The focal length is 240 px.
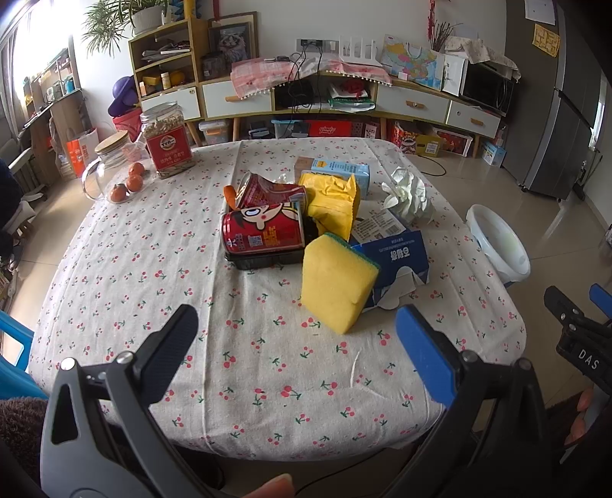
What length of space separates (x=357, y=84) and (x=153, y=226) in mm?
1246

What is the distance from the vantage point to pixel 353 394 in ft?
0.57

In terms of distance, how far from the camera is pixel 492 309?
22.1cm

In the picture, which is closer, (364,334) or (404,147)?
(364,334)

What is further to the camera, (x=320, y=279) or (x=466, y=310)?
(x=466, y=310)

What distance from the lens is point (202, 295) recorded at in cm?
24.8

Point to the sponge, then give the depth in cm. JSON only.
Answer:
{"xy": [337, 284], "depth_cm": 17.9}

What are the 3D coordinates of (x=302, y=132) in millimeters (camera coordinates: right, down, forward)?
(34, -534, 1086)

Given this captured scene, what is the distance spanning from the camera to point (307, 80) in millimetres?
1022

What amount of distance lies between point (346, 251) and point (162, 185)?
39.9 centimetres

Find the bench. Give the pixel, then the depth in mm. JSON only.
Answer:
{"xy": [114, 245], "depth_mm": 303}

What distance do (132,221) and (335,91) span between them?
1179mm

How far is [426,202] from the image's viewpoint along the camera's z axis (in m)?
0.29

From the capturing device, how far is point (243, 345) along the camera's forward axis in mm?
212

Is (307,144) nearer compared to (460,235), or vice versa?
(460,235)

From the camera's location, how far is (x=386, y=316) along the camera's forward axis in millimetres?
231

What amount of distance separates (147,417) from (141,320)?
0.23 metres

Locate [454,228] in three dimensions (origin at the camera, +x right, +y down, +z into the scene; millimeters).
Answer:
(266, -20, 331)

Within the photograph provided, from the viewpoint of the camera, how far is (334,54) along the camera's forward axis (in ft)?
3.35
